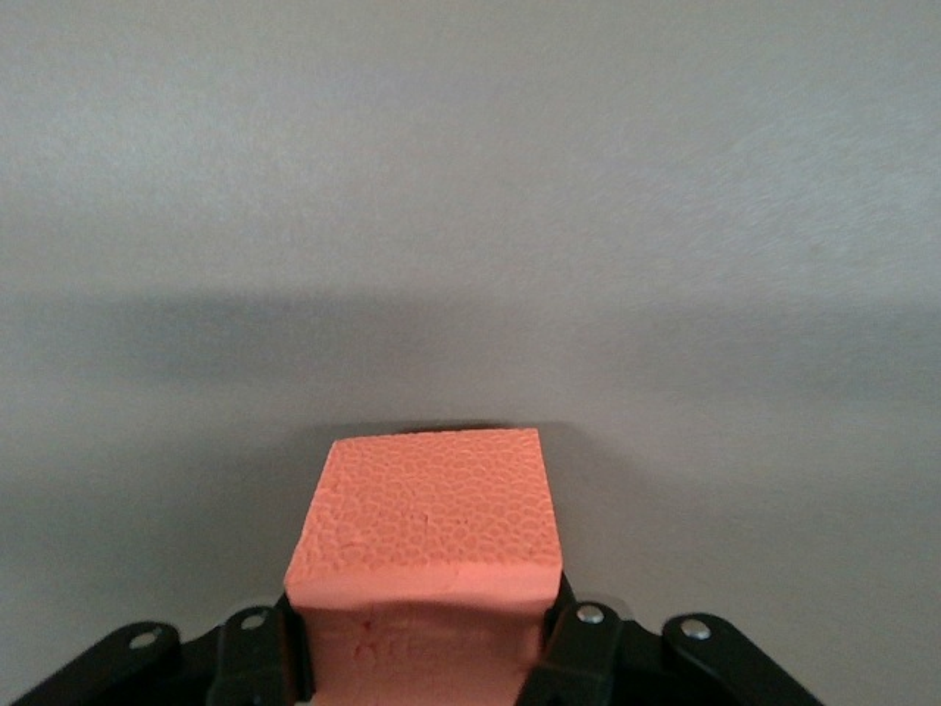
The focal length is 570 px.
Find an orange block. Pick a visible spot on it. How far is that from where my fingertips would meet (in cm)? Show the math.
Where the fingertips would meet: pixel (436, 562), depth: about 16.4 cm
Orange block: pixel (422, 577), depth: about 11.1 cm
Ahead = object depth - fingertip depth = 11.1 - 16.4 = -5.3 cm
Right of the fingertips: about 0.1 cm
Down from the fingertips: about -1.6 cm
Distance = sqrt(ahead^2 + right^2 + down^2) = sqrt((-5.3)^2 + 0.1^2 + (-1.6)^2) = 5.5 cm
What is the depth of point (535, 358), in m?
0.178
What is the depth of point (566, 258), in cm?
17.2
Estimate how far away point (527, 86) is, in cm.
16.6
